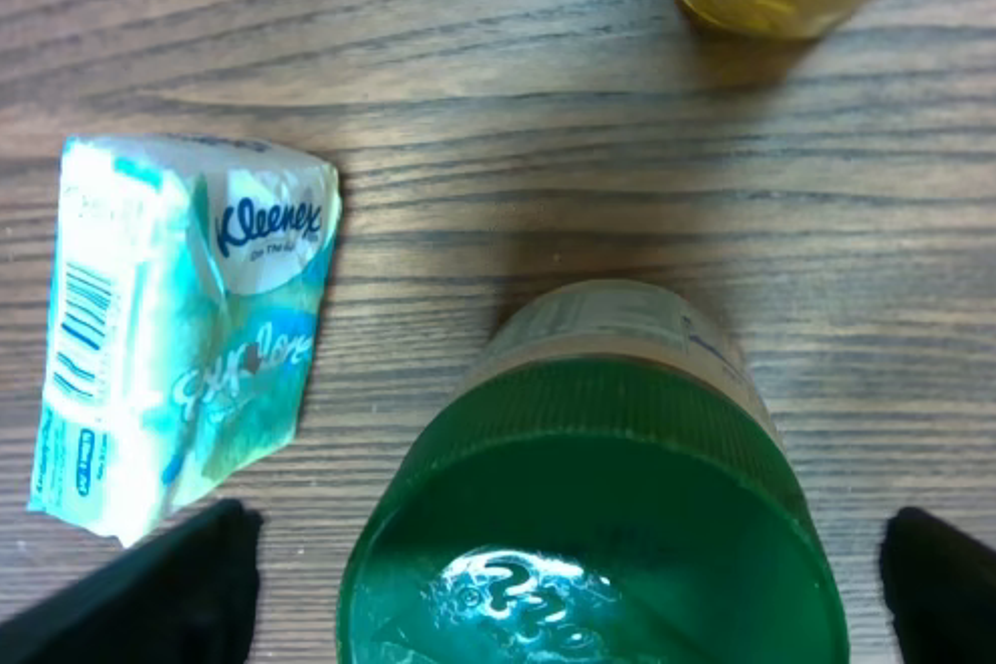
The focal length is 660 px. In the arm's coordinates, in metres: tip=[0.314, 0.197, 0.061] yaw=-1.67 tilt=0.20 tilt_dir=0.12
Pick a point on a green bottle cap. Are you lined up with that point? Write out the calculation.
Green bottle cap: pixel (594, 532)
Going straight down, the gripper lands at: (586, 538)
Gap right in the picture ~ 0.002 m
Gap up in the picture ~ 0.011 m
Picture right, in the arm's axes = (cos(yaw), sin(yaw)) = (cos(-1.67), sin(-1.67)) = (-0.099, -0.995)
Picture up, in the arm's axes = (-sin(yaw), cos(yaw)) = (0.995, -0.099)
Move = gap right * picture right + gap up * picture up = 0.002 * (-0.099, -0.995) + 0.011 * (0.995, -0.099) = (0.011, -0.003) m
Target = tip + move = (0.314, 0.197) + (0.011, -0.003) = (0.325, 0.194) m
Distance to move = sqrt(0.011**2 + (-0.003)**2) = 0.011 m
Lined up (within 0.02 m)? 0.011 < 0.02, so yes
